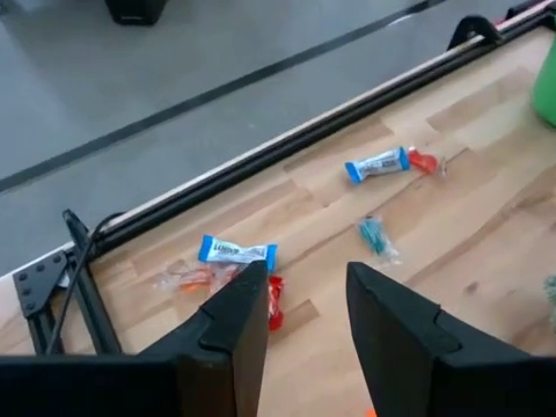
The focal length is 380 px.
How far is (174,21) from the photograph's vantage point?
216.9 cm

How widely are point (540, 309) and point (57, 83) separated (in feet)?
7.23

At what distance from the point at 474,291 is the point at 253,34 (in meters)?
2.01

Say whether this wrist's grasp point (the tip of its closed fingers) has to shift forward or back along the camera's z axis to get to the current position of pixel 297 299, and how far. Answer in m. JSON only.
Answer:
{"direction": "forward", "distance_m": 0.315}

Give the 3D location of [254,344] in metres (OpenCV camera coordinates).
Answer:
(-0.005, 0.028, 0.076)

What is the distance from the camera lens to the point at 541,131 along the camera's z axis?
0.54 metres

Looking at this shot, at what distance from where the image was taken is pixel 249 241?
1.527 ft

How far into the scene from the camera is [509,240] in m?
0.45

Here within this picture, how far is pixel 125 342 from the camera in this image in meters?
0.41

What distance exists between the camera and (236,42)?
6.734 feet

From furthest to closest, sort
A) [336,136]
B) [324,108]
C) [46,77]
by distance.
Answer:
[46,77] > [324,108] > [336,136]

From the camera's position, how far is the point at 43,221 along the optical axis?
1.47 meters

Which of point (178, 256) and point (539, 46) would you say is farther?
point (539, 46)

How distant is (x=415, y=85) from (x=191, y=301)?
464 mm

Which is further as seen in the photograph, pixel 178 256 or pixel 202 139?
pixel 202 139

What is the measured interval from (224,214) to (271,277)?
4.37 inches

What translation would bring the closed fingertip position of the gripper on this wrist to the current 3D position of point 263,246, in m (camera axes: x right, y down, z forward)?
(-0.026, 0.025, 0.337)

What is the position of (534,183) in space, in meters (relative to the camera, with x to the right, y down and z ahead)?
(0.340, -0.033, 0.497)

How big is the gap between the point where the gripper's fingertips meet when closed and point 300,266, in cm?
34.0

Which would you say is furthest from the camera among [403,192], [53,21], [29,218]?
[53,21]

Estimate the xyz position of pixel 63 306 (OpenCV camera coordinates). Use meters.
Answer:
(-0.240, 0.109, 0.412)

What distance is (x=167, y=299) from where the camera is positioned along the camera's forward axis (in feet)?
1.41

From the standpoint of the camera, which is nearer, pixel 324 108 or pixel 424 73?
pixel 424 73

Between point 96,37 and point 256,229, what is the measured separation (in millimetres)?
2157

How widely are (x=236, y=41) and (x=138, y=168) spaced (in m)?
0.95

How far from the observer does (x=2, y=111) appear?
1.82m

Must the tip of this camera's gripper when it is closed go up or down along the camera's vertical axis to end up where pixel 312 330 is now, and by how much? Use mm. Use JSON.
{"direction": "down", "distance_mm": 112}
